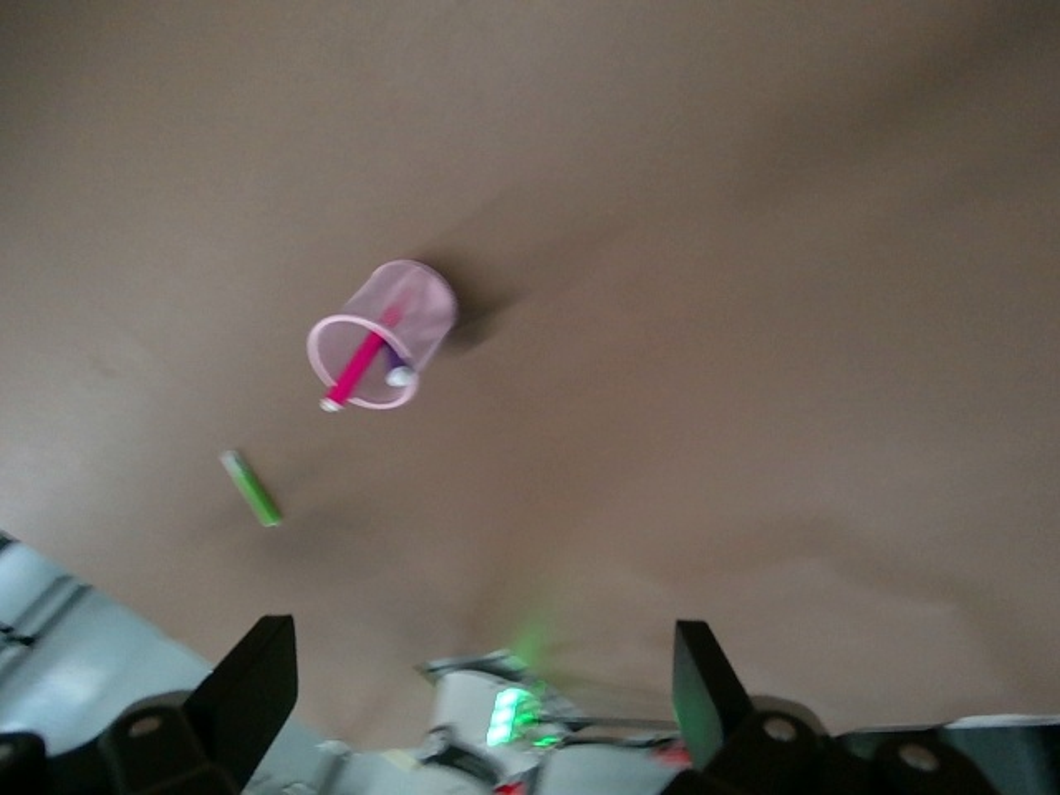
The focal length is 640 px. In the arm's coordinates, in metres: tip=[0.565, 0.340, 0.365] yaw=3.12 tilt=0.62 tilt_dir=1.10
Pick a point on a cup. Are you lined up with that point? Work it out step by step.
Cup: pixel (381, 335)
Where the gripper would land if lowered vertically: (668, 168)
Gap right in the picture ≈ -0.195 m
Gap up in the picture ≈ -0.117 m
Picture right, in the arm's axes = (cos(yaw), sin(yaw)) = (cos(3.12), sin(3.12)) = (-1.000, 0.022)
Picture up, in the arm's axes = (-sin(yaw), cos(yaw)) = (-0.022, -1.000)
Move = gap right · picture right + gap up · picture up = -0.195 · (-1.000, 0.022) + (-0.117) · (-0.022, -1.000) = (0.198, 0.113) m
Target = tip + move = (0.565, 0.340) + (0.198, 0.113) = (0.763, 0.453) m
Distance to move = √(0.198² + 0.113²) = 0.228 m
Lined up (within 0.02 m)? 0.228 ≥ 0.02, so no
